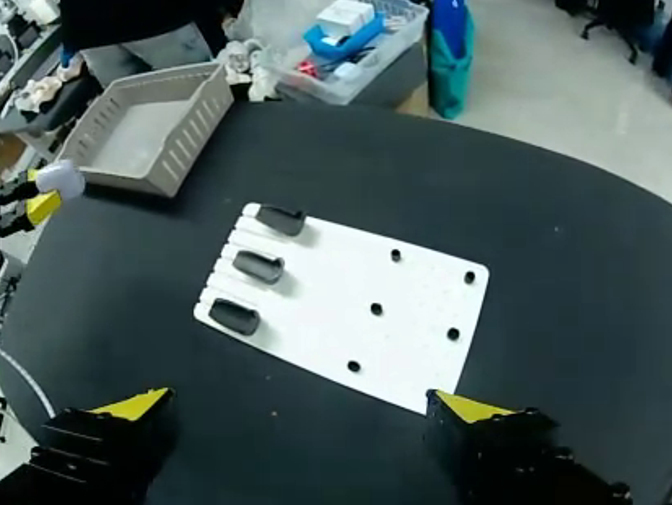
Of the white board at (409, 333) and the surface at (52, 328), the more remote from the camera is the surface at (52, 328).
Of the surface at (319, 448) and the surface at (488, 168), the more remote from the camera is the surface at (488, 168).
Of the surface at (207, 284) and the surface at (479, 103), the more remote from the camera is the surface at (479, 103).
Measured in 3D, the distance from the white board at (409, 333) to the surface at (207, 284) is 9 inches.
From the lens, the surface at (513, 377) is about 11 inches away.
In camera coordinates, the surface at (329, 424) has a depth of 12 inches.
